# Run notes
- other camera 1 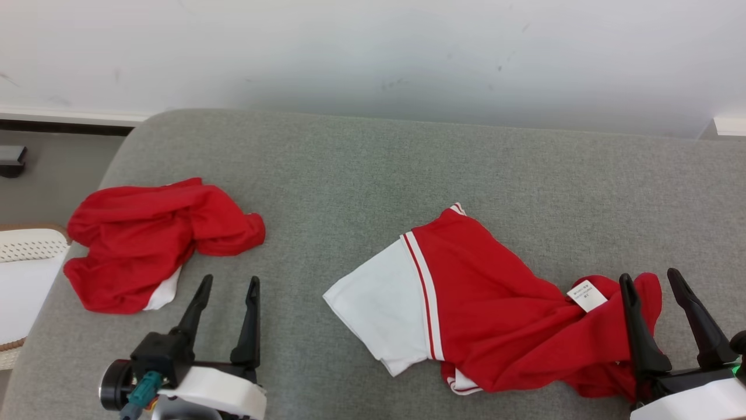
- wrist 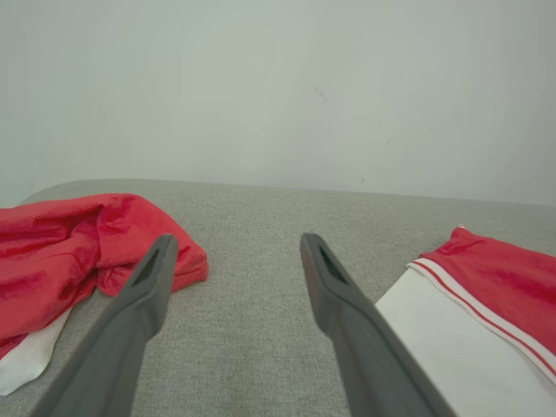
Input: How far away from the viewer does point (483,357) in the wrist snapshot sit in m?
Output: Looks like 0.212 meters.
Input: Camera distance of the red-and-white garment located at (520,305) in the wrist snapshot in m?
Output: 0.246 meters or so.
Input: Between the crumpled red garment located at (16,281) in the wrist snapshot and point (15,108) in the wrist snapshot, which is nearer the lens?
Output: The crumpled red garment located at (16,281) in the wrist snapshot sits closer.
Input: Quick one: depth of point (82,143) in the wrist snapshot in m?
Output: Depth: 0.594 meters.
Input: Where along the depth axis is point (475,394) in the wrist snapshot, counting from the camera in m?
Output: 0.191 meters from the camera.
